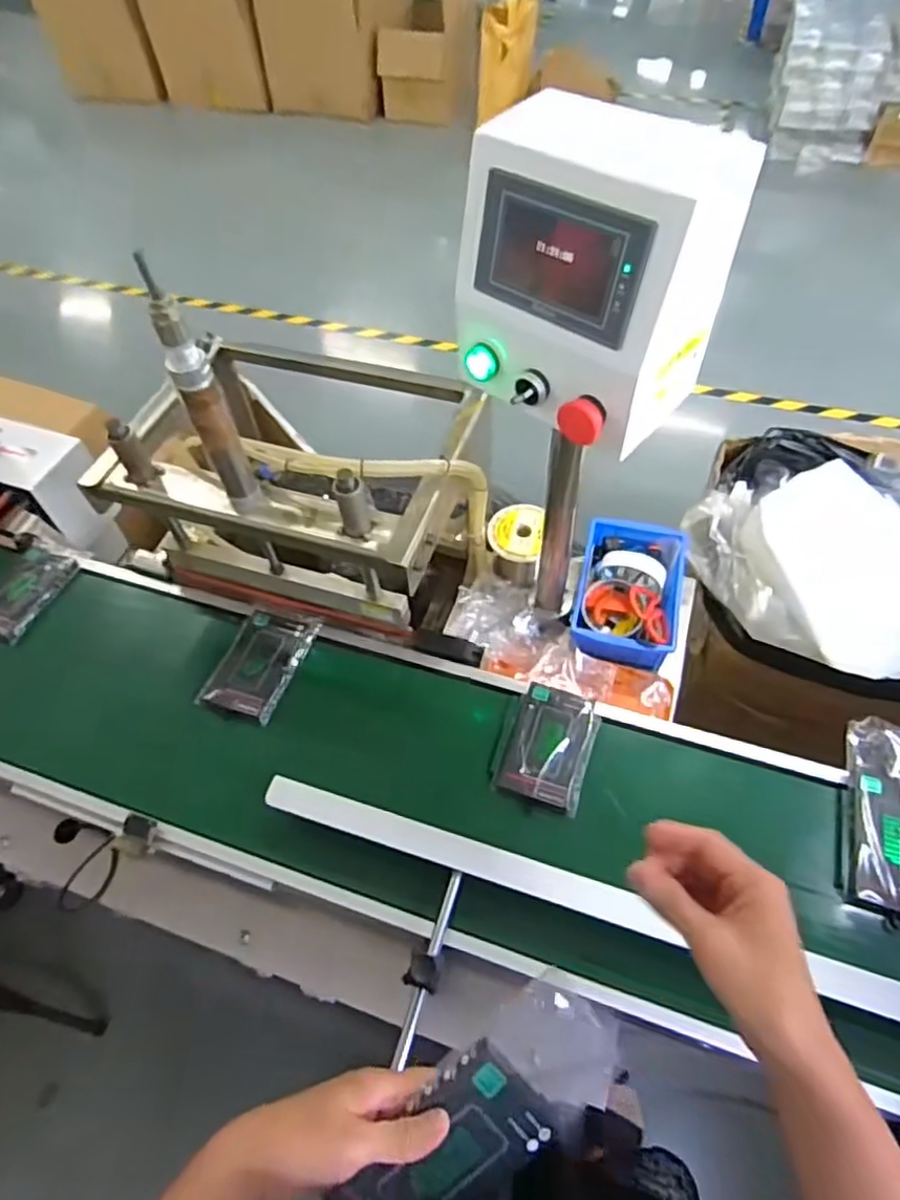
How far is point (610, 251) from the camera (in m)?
0.47
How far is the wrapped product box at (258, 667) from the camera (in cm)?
84.0
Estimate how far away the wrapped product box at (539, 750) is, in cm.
75.8
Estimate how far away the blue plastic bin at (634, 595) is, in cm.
93.3
